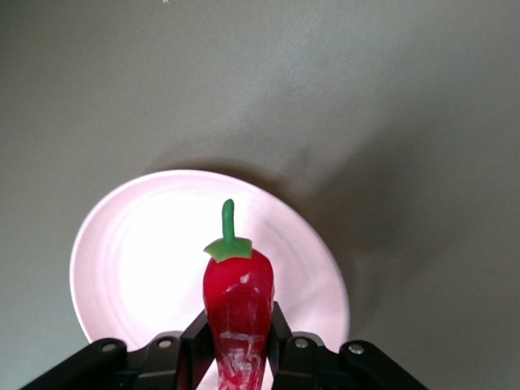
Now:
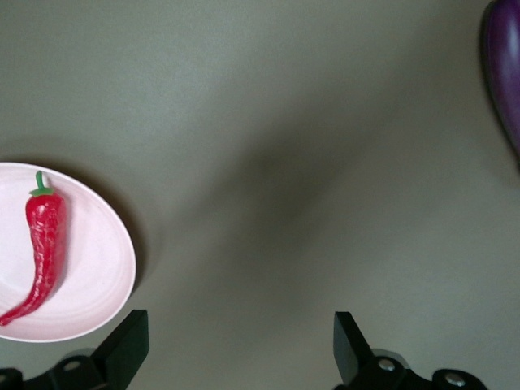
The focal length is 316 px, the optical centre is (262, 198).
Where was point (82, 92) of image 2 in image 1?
[295, 60]
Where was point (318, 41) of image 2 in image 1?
out of view
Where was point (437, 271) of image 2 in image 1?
out of view
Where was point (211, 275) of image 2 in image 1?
[451, 360]
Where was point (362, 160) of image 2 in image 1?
out of view
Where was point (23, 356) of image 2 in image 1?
out of view
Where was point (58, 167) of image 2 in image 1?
[245, 177]
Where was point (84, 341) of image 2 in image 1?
out of view
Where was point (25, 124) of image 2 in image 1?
[209, 114]
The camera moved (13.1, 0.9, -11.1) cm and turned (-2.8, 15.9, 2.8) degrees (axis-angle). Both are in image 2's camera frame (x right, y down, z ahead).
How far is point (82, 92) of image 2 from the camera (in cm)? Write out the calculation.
In image 1: (295, 60)
Lens distortion: small
Corrected for the turn = (295, 60) rotated by (2.8, -15.9, -2.8) degrees = (199, 40)
Parallax in x = 199 − 82 = 117 px
Pixels from centre = 199 − 262 = -63 px
Depth = (focal length × move right − pixels from centre × move ahead) ÷ parallax = (316 × 13.1 − (-63) × (-11.1)) ÷ 117 = (4139.6 − 699.3) ÷ 117 = 3440.3 ÷ 117 = 29.4 cm
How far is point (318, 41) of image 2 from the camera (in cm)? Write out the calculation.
In image 1: out of view, so can't triangulate
Depth ≈ 29.9 cm
